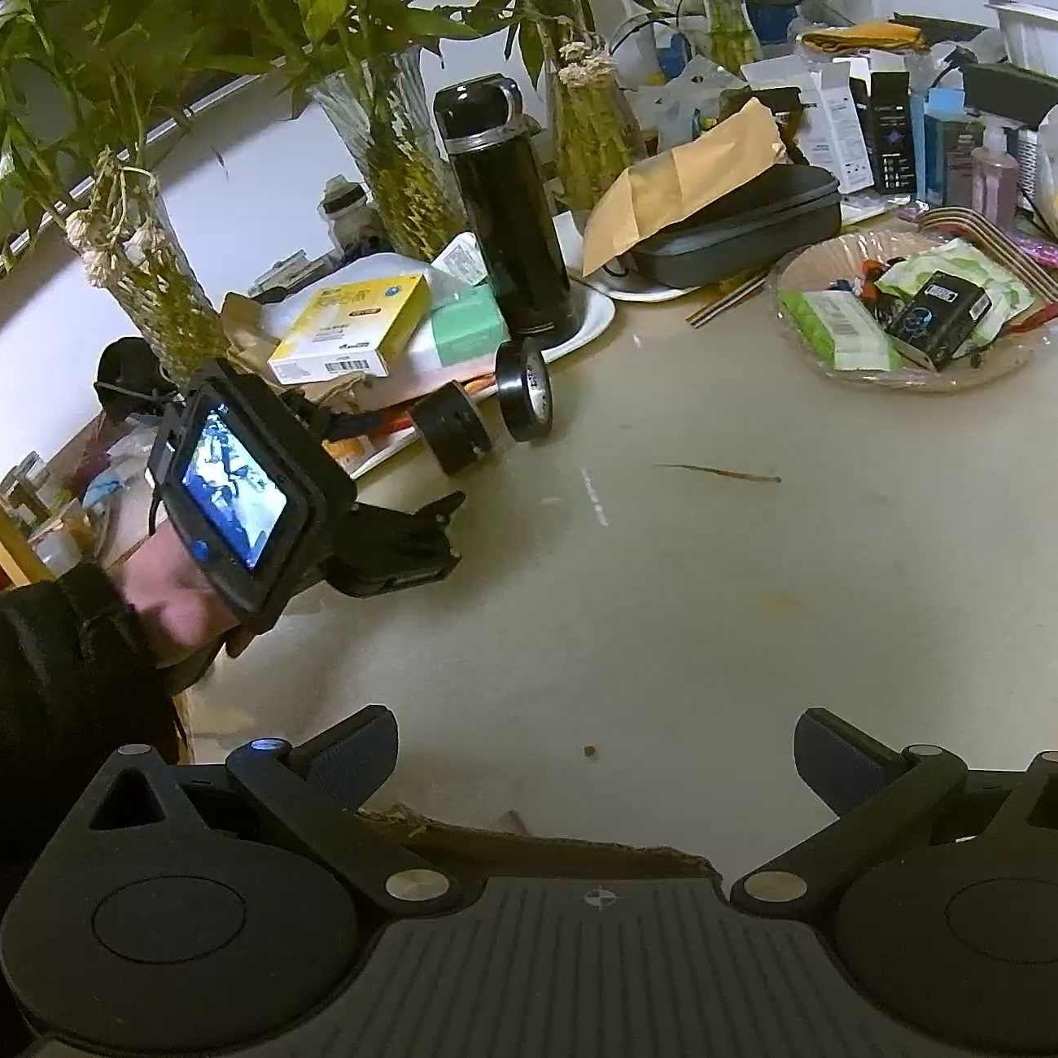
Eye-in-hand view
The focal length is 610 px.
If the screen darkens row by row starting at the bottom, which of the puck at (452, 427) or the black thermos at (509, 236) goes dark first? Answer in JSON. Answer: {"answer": "the puck"}
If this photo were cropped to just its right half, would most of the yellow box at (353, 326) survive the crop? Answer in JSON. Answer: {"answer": "no"}
